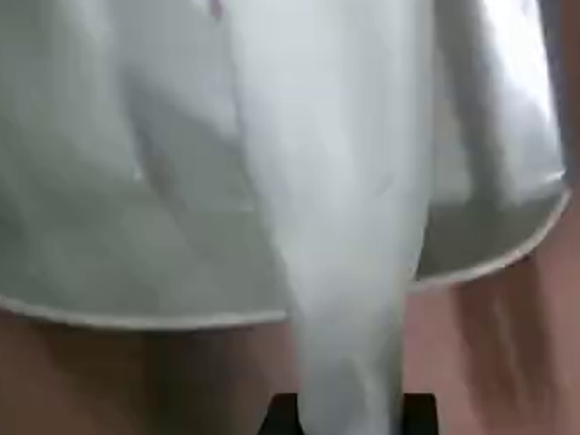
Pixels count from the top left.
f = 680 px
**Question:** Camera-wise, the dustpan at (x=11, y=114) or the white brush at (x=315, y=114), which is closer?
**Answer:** the white brush

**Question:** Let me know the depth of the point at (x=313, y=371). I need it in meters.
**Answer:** 0.130 meters

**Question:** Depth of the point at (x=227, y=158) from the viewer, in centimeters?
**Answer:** 20.3 centimeters

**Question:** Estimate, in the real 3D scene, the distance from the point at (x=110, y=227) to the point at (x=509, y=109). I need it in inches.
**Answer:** 4.7 inches

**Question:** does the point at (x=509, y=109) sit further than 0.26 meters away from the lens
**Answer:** no

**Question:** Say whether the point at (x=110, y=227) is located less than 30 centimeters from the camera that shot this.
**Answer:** yes

